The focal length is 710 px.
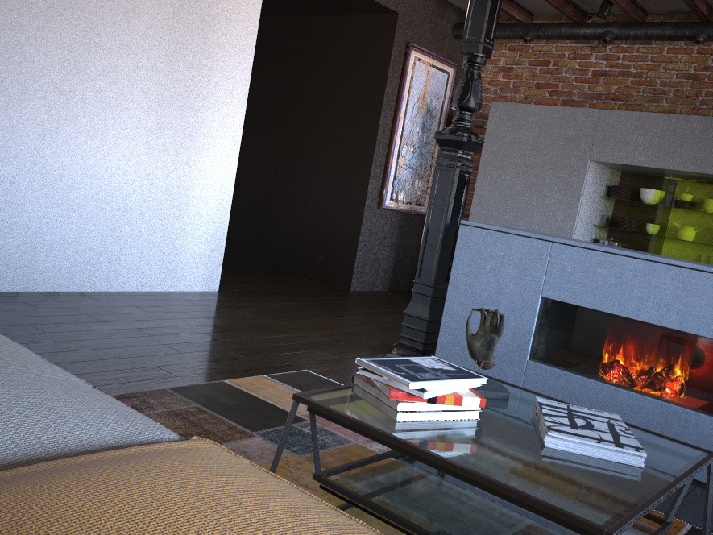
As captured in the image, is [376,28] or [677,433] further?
[376,28]

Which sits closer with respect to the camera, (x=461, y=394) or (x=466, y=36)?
(x=461, y=394)

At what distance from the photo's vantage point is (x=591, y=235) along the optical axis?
578 centimetres

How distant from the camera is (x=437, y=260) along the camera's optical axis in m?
3.76

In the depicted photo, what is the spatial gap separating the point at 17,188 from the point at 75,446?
307 centimetres

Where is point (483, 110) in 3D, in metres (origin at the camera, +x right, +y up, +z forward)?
(1.21, 1.49, 6.82)

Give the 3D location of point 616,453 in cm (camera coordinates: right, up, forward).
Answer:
(58, -41, 158)

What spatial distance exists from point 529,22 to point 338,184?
218 centimetres

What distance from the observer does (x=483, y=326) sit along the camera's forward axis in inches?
83.3

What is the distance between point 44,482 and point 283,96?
6.23 m

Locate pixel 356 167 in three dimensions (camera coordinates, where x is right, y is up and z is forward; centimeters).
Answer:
(0, 88, 635)

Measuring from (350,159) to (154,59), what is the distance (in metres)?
2.33

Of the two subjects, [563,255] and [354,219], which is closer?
[563,255]

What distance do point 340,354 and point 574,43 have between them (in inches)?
155

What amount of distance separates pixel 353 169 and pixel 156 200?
7.19 feet

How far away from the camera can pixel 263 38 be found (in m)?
7.14

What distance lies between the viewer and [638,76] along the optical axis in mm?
5919

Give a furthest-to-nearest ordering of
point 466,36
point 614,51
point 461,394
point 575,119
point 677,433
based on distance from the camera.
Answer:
point 614,51, point 575,119, point 466,36, point 677,433, point 461,394

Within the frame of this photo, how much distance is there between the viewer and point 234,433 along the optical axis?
2.45 meters

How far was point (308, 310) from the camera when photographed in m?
5.05

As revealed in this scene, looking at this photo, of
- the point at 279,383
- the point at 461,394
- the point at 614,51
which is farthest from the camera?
the point at 614,51

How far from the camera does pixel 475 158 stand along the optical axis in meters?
6.86

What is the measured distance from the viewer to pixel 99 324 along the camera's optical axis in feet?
11.9
